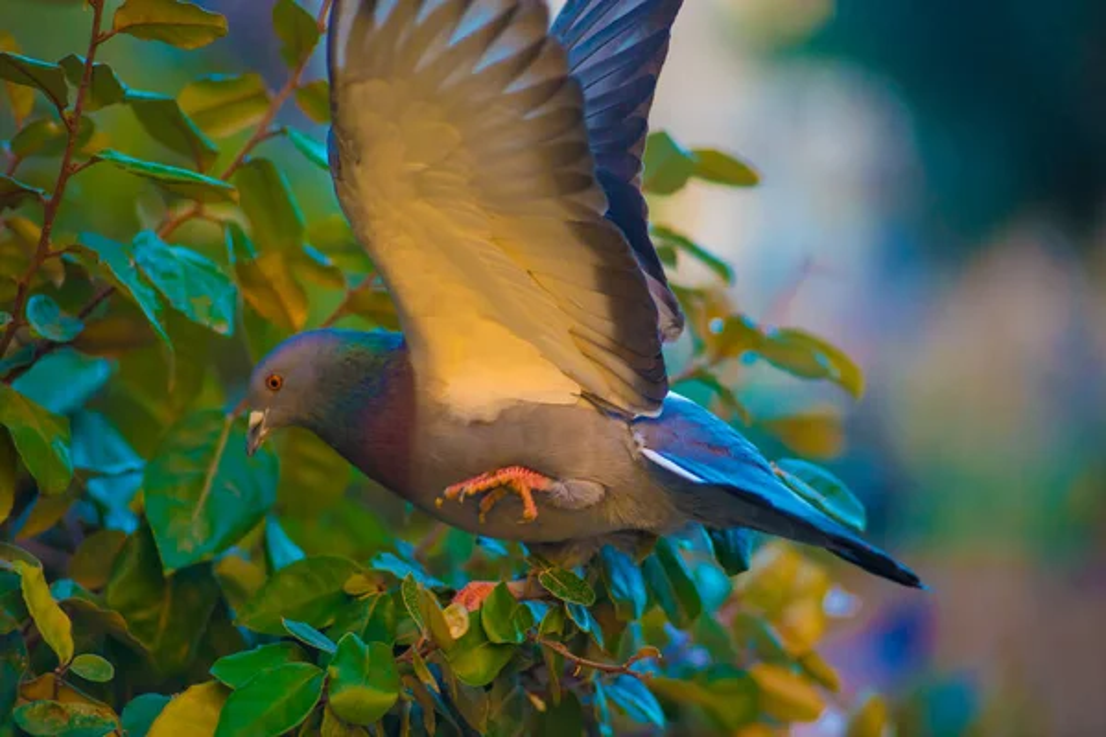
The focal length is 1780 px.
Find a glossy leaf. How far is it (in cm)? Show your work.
Location: (172, 177)
Opposite edges: (96, 153), (236, 198)
Size in pixels = sqrt((236 - 96)**2 + (198 - 153)**2) = 147 px
Real size ~ 6.6 cm
Depth = focal length * real size / size in pixels = 1780 * 6.6 / 147 = 79.9 cm
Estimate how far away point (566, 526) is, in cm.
84.7
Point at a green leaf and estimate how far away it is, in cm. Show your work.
Location: (205, 489)
Opposite edges: (172, 570), (233, 417)
Size in pixels = sqrt((233 - 172)**2 + (570 - 417)**2) = 165 px
Real size ~ 8.0 cm
Depth = focal length * real size / size in pixels = 1780 * 8.0 / 165 = 86.3 cm
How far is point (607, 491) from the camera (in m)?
0.843
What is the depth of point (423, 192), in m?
0.781
